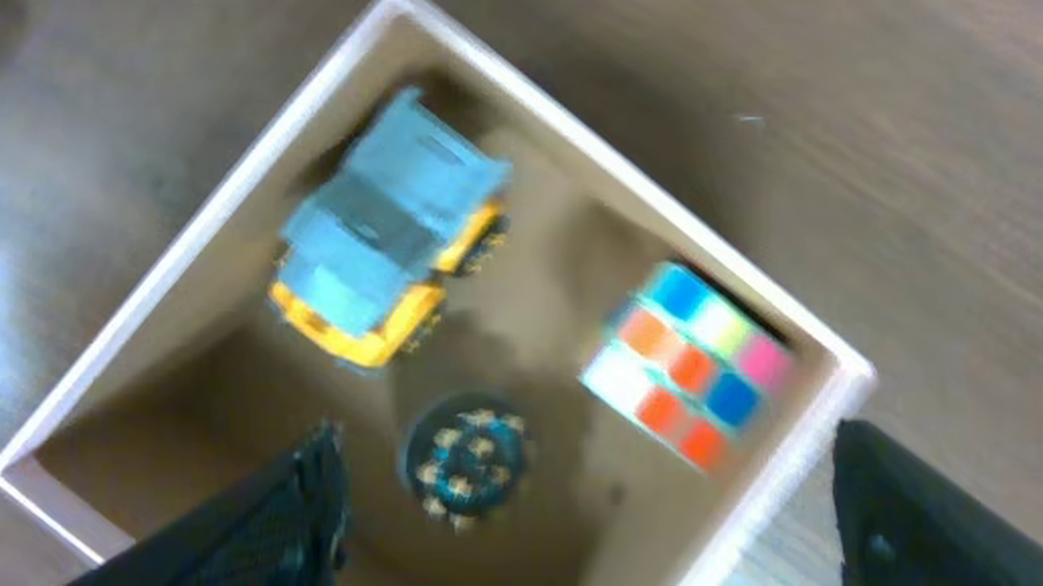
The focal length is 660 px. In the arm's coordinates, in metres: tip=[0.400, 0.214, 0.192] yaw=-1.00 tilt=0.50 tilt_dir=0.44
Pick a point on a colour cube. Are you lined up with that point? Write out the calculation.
Colour cube: at (688, 366)
Where the gripper would land: (543, 328)
Offset right in the picture ≈ 0.052 m
Offset up in the picture ≈ -0.008 m
Picture right, in the arm's axes = (cos(yaw), sin(yaw)) = (cos(-1.00), sin(-1.00)) = (0.540, -0.841)
Picture up, in the arm's axes = (-sin(yaw), cos(yaw)) = (0.841, 0.540)
Move = offset right * picture right + offset up * picture up = 0.052 * (0.540, -0.841) + (-0.008) * (0.841, 0.540) = (0.021, -0.048) m
Target = tip + move = (0.400, 0.214) + (0.021, -0.048) = (0.421, 0.166) m
Distance to move = sqrt(0.021^2 + (-0.048)^2) = 0.052 m
Lined up (within 0.02 m)? 0.052 >= 0.02, so no
